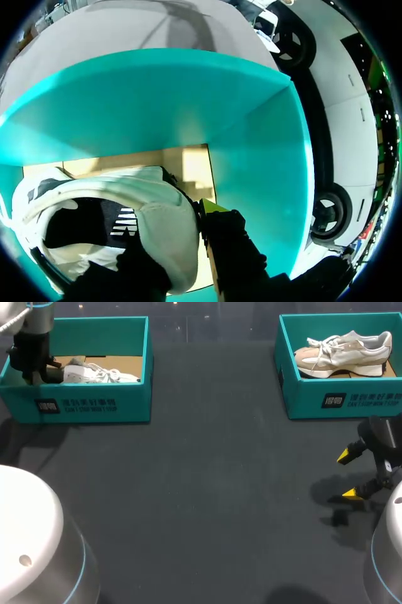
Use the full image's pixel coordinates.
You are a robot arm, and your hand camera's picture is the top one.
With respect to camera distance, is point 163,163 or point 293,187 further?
point 163,163

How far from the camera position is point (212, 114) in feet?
0.29

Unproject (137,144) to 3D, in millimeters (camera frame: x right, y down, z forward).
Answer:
(-57, -6, 120)

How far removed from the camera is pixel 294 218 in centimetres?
6.2

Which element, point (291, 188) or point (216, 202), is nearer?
point (291, 188)

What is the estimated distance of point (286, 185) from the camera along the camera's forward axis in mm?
71

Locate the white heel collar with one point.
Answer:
[156, 232]

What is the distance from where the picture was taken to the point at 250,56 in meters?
0.25

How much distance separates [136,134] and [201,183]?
0.11 m

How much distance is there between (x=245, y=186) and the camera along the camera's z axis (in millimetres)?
115

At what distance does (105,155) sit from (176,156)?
0.09 metres

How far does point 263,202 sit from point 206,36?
0.33m

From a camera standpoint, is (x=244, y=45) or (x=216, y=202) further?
(x=244, y=45)

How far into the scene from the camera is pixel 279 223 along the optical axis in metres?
0.07

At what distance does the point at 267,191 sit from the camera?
0.09 meters

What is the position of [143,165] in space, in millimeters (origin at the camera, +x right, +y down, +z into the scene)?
(-65, 18, 153)

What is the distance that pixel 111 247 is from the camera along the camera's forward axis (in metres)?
0.08

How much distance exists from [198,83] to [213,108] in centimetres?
2.8
